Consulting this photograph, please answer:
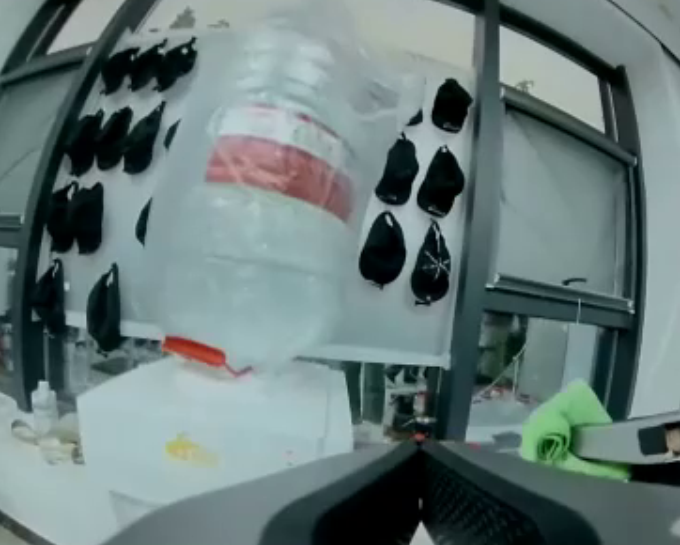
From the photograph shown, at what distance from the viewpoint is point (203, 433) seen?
23.1 centimetres

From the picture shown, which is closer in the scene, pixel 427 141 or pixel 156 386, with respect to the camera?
pixel 156 386

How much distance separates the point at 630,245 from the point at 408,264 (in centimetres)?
106.3

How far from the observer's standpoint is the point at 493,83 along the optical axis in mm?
913

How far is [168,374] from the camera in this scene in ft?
0.968

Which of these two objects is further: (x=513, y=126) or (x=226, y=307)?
(x=513, y=126)

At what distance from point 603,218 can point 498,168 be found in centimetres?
60.3

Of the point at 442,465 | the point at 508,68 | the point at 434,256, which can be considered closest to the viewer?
the point at 442,465

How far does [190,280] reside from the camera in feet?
0.960

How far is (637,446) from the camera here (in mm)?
97

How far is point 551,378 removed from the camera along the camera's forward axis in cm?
90.2

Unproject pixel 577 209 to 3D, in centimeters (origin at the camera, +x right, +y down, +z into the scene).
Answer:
(95.5, -29.2, 89.7)

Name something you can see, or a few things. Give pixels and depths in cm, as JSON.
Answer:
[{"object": "bottle", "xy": [252, 215], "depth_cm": 28.7}, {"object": "cloth", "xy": [571, 418], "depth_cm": 15.0}, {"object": "dispenser", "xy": [213, 425], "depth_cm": 23.3}]

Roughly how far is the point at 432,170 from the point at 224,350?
2.927ft

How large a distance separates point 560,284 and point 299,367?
969mm

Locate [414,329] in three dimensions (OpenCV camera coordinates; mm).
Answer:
(243, 192, 907)

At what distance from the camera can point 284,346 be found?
0.327 m

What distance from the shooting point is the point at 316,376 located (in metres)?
0.406
